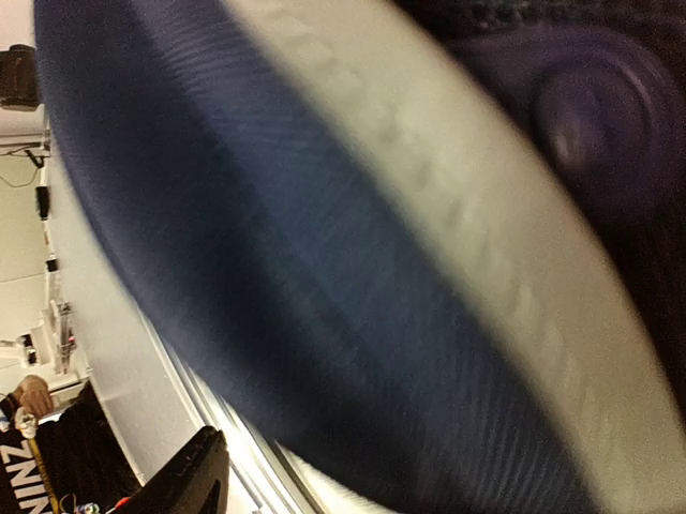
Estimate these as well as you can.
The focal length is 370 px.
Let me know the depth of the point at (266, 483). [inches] 10.8 in.
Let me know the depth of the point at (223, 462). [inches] 3.2 in.
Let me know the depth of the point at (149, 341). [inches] 14.3 in.
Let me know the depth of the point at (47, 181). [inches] 26.0 in.
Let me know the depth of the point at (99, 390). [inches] 24.2 in.
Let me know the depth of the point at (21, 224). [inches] 50.7 in.
